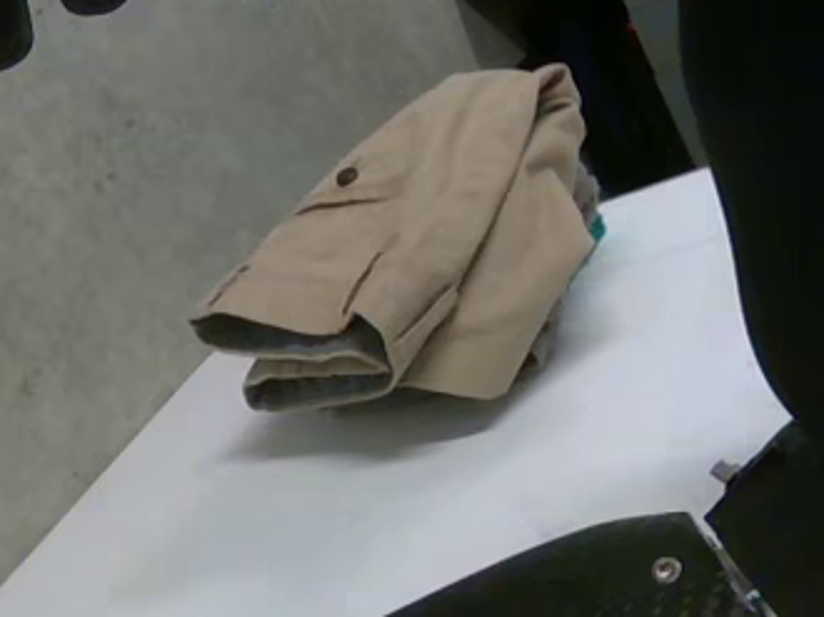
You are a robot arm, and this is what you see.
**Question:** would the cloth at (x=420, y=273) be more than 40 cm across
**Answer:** no

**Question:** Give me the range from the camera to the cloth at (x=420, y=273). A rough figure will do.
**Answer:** 54 cm

